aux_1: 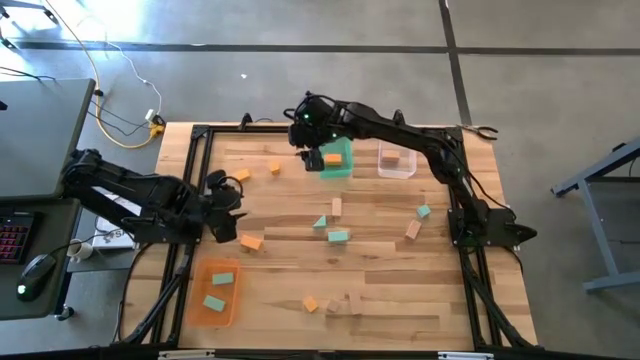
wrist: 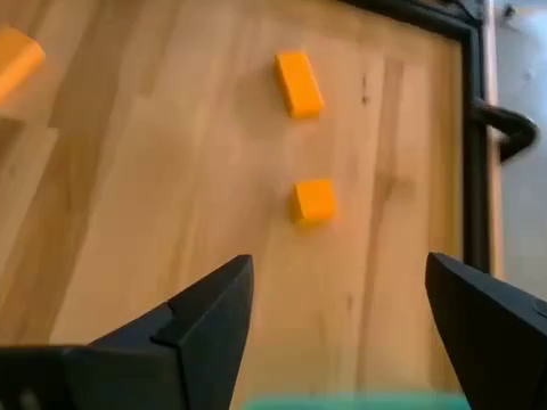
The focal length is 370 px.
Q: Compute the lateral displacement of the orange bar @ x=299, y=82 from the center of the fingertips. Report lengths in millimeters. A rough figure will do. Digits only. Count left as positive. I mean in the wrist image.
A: 20
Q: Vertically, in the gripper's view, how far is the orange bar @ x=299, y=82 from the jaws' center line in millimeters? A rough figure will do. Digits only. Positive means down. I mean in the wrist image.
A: -43
